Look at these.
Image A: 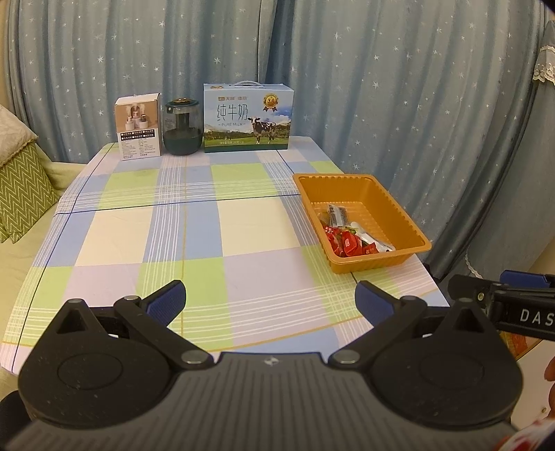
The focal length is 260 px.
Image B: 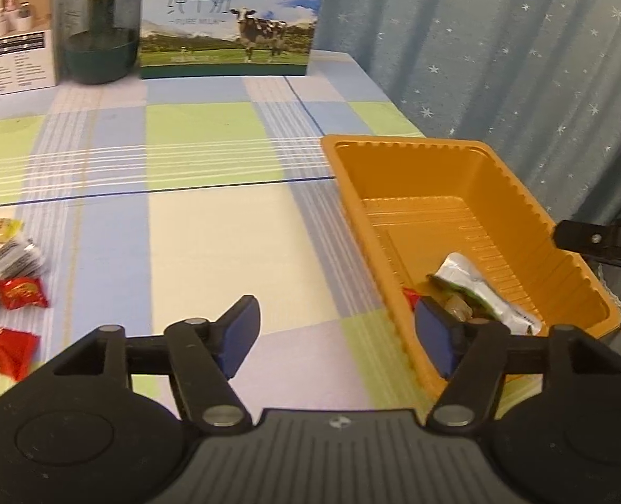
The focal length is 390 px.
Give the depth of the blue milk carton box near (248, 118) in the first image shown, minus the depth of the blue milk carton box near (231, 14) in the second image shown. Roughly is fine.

26 cm

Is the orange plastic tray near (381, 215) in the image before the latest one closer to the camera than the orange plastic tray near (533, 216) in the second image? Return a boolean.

false

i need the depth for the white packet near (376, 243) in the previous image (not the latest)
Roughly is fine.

47 cm

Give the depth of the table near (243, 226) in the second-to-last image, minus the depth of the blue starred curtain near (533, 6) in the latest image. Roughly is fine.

-15 cm

